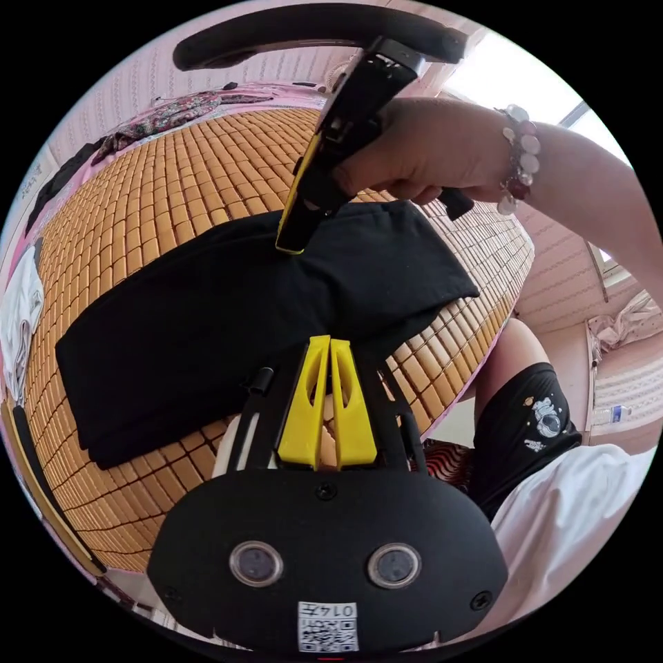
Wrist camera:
Prompt: the depth at pixel 267,439?
1. 0.063 m
2. 0.018 m
3. 0.034 m
Response: 1

Prompt: Range to pixel 184,272?
1. 0.380 m
2. 0.135 m
3. 0.227 m
Response: 2

Prompt: Can you measure pixel 414,219 to pixel 382,206?
1. 0.157 m
2. 0.075 m
3. 0.108 m
4. 0.052 m
Response: 4

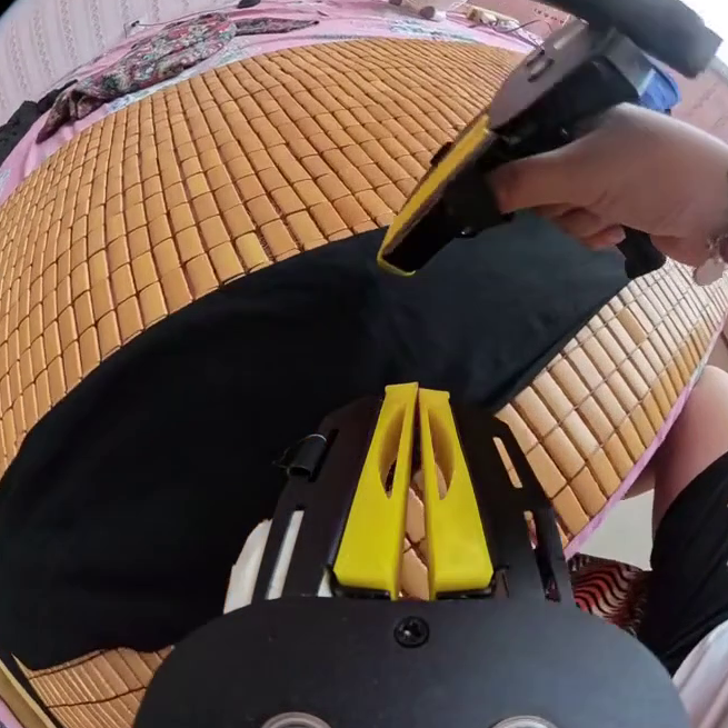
Prompt: the depth at pixel 325,163?
1. 0.426 m
2. 0.276 m
3. 0.657 m
4. 1.014 m
Response: 2

Prompt: Range to pixel 346,467?
1. 0.148 m
2. 0.085 m
Response: 2

Prompt: Can you measure pixel 385,109 to pixel 459,278?
1. 0.126 m
2. 0.278 m
Response: 2

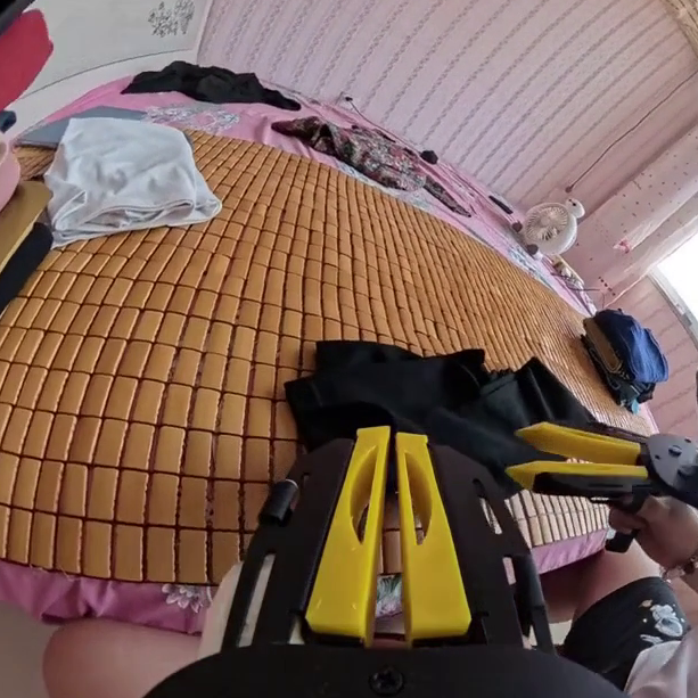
Prompt: the depth at pixel 330,585?
1. 0.107 m
2. 0.058 m
Response: 2

Prompt: Range to pixel 560,263?
1. 0.848 m
2. 1.200 m
3. 0.423 m
4. 0.599 m
Response: 2

Prompt: Can you measure pixel 419,616 to pixel 462,247?
1. 1.268 m
2. 0.797 m
Response: 2

